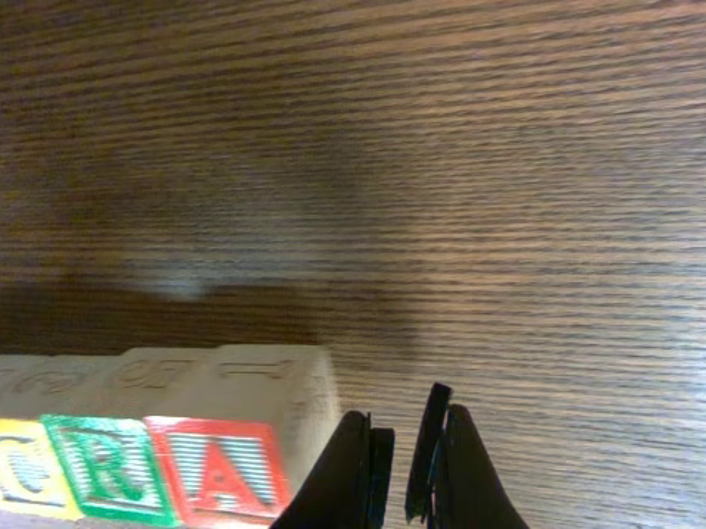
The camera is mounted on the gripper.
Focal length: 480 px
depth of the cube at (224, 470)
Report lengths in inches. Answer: I'd say 4.0 inches.
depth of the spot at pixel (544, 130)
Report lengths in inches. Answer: Depth: 3.5 inches.
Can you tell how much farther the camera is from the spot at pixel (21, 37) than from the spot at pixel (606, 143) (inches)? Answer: 1.2 inches more distance.
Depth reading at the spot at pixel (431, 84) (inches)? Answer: 3.6 inches.
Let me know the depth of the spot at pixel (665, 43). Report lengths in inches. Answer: It's about 3.1 inches away.
